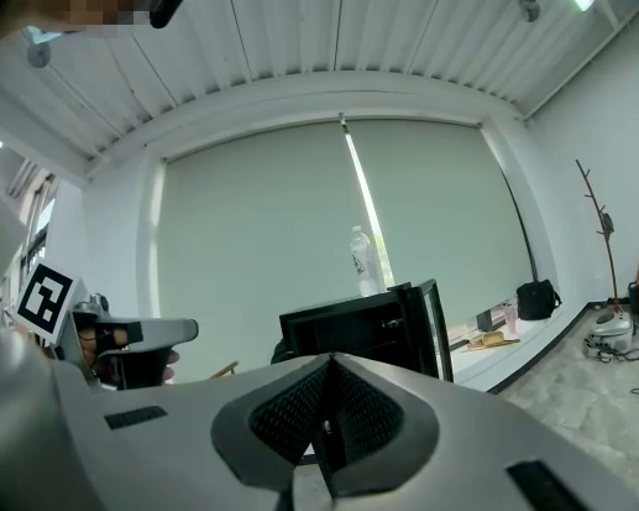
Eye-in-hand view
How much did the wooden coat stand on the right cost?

Can't tell from the photo

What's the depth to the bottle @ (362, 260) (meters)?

0.57 m

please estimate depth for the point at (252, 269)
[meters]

1.28 m

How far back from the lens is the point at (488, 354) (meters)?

0.91 m

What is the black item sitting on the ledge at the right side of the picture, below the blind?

A black bag

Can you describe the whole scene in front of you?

You are in a white-walled room with a ribbed ceiling and large pale green-grey blinds covering the window. Your gripper is at the bottom, with a black box-like object that has an open door just beyond it and a clear bottle standing above. A hand holds another device with a black-and-white marker on the left, and a wooden coat stand is on the right.

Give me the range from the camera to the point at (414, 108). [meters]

1.52 m

